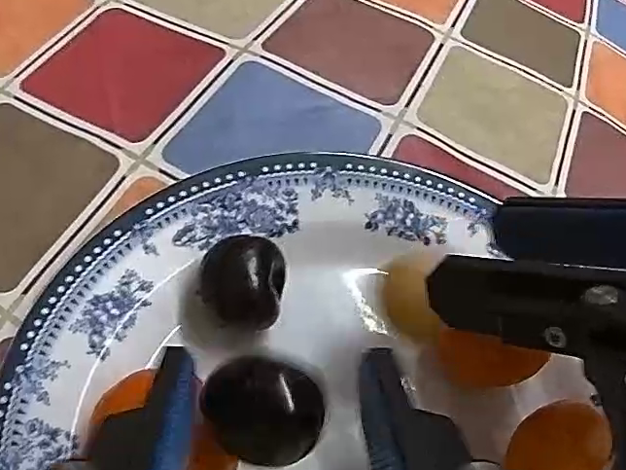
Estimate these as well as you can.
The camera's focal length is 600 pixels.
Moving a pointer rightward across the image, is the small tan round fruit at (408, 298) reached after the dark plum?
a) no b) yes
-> b)
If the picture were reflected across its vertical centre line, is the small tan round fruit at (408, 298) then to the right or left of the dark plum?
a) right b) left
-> b)
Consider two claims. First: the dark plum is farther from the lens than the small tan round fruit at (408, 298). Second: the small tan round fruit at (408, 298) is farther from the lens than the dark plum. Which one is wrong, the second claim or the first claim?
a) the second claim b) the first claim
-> b)
